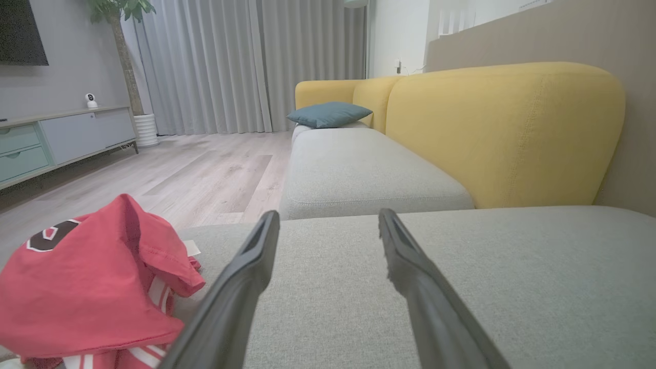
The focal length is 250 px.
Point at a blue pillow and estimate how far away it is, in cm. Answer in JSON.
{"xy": [333, 114], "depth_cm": 171.6}
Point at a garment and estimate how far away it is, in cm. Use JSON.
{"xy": [92, 275], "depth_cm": 22.0}
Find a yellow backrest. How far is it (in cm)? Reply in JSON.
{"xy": [513, 124], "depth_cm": 61.3}
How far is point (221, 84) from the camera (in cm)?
341.9
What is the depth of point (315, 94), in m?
2.767
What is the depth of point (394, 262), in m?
0.084
